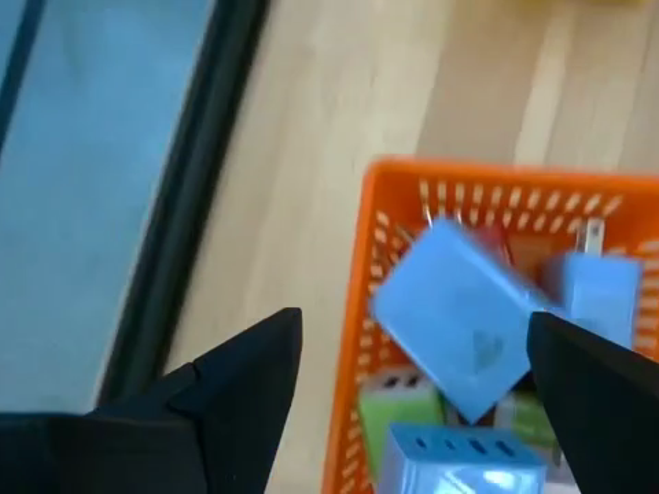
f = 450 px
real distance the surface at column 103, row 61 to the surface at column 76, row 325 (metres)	0.766
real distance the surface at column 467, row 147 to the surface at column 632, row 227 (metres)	0.083
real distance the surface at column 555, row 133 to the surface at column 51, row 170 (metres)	1.491
